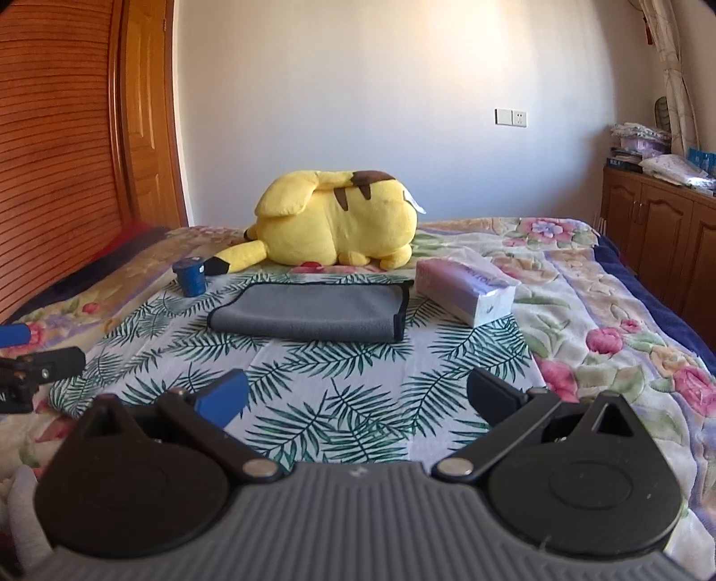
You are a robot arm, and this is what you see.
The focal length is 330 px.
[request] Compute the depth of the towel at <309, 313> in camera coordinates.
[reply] 48.7 centimeters
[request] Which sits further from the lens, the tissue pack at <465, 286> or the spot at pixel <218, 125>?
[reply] the spot at pixel <218, 125>
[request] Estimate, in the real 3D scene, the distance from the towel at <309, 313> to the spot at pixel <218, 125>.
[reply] 165.8 centimeters
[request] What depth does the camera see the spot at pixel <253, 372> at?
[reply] 37.9 centimeters
